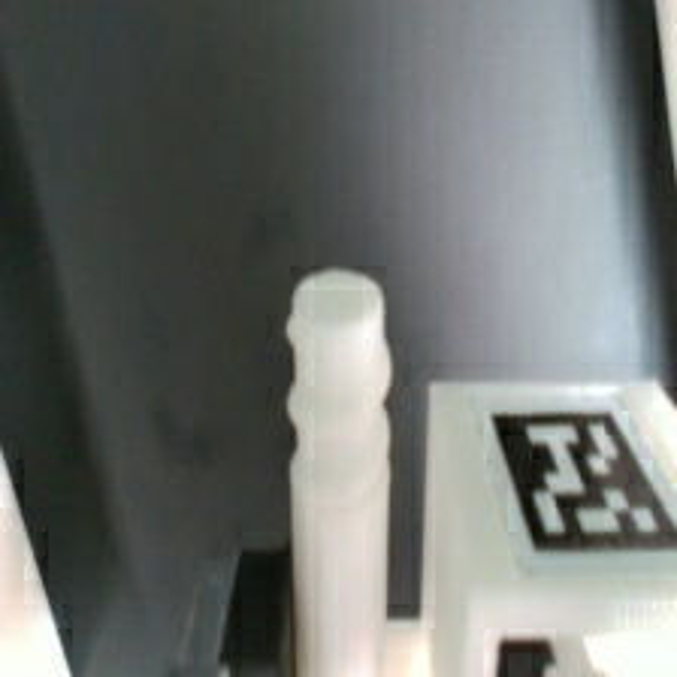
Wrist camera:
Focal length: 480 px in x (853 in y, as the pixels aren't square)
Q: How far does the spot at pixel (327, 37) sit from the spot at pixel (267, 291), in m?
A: 0.049
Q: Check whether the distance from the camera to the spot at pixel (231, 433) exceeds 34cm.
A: No.
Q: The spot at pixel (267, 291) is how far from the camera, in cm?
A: 15.8
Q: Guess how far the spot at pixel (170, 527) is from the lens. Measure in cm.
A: 17.3
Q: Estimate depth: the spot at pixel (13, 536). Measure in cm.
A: 16.9
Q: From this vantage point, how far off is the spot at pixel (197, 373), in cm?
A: 16.3
